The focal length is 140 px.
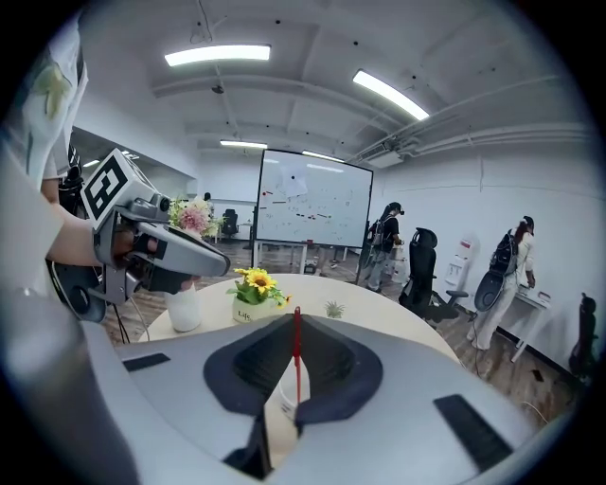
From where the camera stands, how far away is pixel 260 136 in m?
3.16

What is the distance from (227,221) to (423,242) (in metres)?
4.81

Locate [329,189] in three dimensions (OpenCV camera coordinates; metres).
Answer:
(0.283, -0.543, 1.369)

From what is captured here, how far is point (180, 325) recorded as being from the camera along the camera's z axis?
11.66 inches

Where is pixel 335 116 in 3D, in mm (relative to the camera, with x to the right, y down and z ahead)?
(748, -2754, 2420)

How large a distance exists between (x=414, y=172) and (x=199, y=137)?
584.3 cm

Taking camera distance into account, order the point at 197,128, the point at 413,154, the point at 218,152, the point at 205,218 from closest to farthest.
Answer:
the point at 205,218 < the point at 413,154 < the point at 197,128 < the point at 218,152

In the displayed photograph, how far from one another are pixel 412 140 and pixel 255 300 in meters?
3.74

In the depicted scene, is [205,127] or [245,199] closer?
[205,127]

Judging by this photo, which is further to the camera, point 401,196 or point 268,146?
point 268,146

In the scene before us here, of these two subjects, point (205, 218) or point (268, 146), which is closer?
point (205, 218)

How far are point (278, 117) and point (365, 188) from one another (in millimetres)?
2899

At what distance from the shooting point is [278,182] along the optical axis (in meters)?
1.28

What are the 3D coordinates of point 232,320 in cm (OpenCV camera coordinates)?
(-22.2, 25.0, 40.6)

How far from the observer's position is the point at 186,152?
114.53 inches

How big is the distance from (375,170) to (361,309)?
4.75 metres

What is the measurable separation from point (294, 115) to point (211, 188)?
11.262ft

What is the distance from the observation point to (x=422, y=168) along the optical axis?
242.1 centimetres

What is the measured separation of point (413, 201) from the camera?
2.73m

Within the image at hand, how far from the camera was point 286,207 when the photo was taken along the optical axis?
1.34 meters

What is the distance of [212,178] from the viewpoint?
4.05 meters

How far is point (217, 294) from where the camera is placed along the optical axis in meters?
0.53

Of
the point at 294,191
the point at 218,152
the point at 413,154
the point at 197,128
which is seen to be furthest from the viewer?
the point at 218,152
